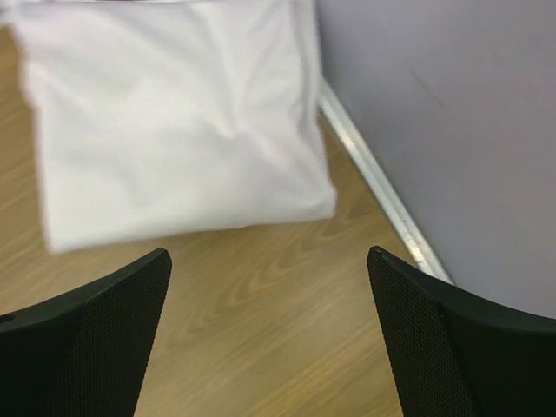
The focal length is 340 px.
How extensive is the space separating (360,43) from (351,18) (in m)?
0.018

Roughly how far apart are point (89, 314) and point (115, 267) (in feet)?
0.696

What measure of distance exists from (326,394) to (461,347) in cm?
26.5

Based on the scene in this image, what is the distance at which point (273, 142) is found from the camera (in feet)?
0.821

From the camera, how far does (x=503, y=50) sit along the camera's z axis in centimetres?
15.2

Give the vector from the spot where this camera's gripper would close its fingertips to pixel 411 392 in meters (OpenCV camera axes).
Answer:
(0.046, 0.035, -0.047)

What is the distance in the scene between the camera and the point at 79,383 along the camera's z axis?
0.083 m

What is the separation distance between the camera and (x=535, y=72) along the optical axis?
14.5 centimetres

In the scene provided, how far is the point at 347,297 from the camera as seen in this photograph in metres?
0.303

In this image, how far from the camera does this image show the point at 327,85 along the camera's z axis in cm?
30.8

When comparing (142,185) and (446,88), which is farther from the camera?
(142,185)

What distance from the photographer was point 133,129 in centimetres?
25.6

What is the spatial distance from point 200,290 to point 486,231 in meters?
0.227

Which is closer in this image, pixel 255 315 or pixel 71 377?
pixel 71 377

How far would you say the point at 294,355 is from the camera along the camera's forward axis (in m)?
0.298

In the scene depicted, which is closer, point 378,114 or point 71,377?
point 71,377

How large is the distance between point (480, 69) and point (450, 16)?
0.031 m

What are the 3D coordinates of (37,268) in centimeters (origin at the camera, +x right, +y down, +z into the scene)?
(-19.6, 4.7, 27.3)

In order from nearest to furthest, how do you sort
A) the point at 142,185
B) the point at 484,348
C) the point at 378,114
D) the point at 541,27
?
the point at 484,348 → the point at 541,27 → the point at 142,185 → the point at 378,114

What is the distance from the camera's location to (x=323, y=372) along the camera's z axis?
0.301 meters

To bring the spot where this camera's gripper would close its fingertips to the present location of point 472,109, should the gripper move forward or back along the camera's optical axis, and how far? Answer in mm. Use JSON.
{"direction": "forward", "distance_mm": 40}

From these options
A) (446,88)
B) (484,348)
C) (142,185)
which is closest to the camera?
(484,348)

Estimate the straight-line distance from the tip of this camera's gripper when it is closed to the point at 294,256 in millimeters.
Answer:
151

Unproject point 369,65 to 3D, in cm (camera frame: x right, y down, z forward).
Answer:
(6.6, -10.7, 25.2)

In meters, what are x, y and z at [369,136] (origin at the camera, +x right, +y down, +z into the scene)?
(0.080, -0.066, 0.305)

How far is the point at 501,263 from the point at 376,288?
0.166 m

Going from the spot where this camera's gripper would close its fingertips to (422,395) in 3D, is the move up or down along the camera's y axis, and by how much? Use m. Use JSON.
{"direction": "down", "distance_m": 0.032}
